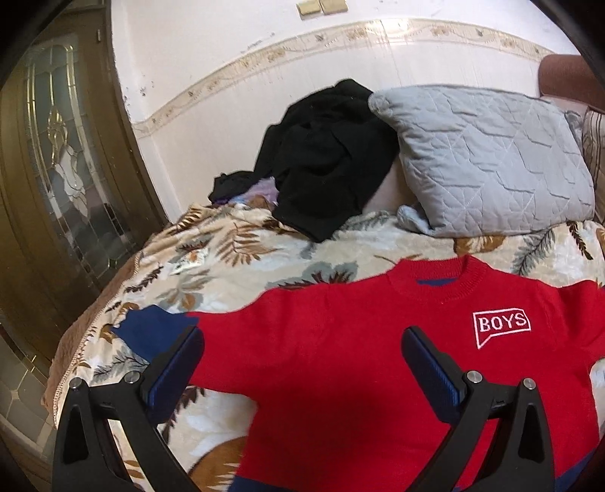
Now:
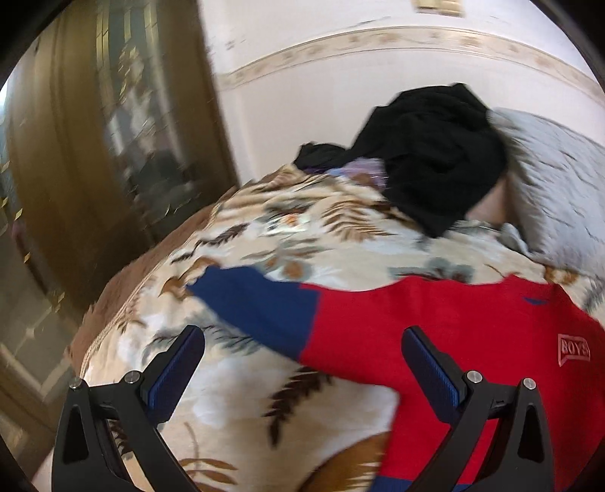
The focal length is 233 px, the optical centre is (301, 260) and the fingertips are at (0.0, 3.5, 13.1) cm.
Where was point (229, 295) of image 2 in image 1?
[140, 332]
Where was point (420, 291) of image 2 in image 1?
[278, 302]
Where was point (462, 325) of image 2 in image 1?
[325, 328]
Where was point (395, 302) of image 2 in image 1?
[257, 317]
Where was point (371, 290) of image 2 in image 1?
[240, 309]
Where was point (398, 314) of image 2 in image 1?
[259, 328]
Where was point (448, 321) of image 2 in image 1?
[308, 326]
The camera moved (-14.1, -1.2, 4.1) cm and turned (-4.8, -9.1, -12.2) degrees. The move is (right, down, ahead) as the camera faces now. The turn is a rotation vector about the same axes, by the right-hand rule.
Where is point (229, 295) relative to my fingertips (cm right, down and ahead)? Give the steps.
Match in image 1: (140, 332)
Lens distortion: too large to triangulate
Estimated depth ≈ 33.6 cm
Right of the camera ≈ -10.8 cm
Down from the camera ≈ 5.3 cm
Offset = (right, down, depth) - fingertips = (-10.8, 5.3, 33.6) - (0.0, 3.5, 13.1) = (-10.8, 1.8, 20.5) cm
Would closing now pinch that exact spot? no
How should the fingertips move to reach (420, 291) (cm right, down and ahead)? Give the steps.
Match in image 1: (278, 302)
Lens distortion: too large to triangulate
Estimated depth ≈ 27.6 cm
Right of the camera ≈ 15.7 cm
Down from the camera ≈ 4.0 cm
Offset = (right, down, depth) - fingertips = (15.7, 4.0, 27.6) - (0.0, 3.5, 13.1) = (15.7, 0.5, 14.5) cm
Would closing now pinch that exact spot? no
